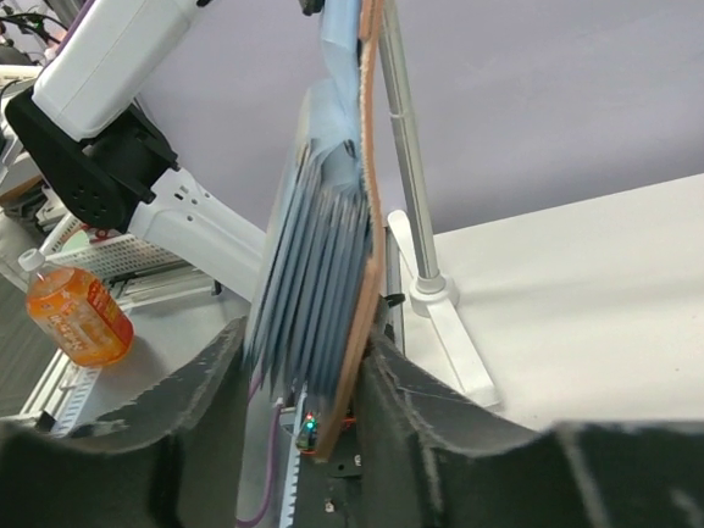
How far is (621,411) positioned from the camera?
0.499 meters

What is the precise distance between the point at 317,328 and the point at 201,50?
2.133ft

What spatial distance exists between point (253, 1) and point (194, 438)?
2.163 ft

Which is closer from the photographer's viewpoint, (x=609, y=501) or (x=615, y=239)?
(x=609, y=501)

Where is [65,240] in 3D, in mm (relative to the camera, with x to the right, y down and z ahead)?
(-538, -44, 944)

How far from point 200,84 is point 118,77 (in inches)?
14.10

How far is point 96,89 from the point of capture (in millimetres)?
366

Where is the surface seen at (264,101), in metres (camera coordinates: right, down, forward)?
(-0.120, -0.221, 0.711)

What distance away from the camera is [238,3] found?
0.631m

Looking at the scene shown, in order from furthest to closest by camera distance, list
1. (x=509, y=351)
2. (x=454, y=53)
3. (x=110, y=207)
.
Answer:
(x=454, y=53) → (x=509, y=351) → (x=110, y=207)

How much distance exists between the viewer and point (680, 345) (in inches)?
20.97

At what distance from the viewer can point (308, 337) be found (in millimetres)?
118

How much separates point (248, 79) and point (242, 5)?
92 millimetres

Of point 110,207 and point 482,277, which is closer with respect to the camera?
point 110,207

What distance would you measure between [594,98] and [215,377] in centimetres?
71.2

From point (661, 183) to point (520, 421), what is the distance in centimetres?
40.3

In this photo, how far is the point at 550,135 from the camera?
2.364ft

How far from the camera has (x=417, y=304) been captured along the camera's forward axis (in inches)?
25.83

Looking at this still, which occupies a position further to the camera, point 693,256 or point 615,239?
point 615,239

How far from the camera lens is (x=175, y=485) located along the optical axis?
65mm

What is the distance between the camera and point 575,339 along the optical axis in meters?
0.573

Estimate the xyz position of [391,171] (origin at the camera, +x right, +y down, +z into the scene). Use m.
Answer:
(0.055, -0.134, 0.772)

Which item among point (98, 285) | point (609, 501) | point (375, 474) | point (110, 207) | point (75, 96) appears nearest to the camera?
point (609, 501)
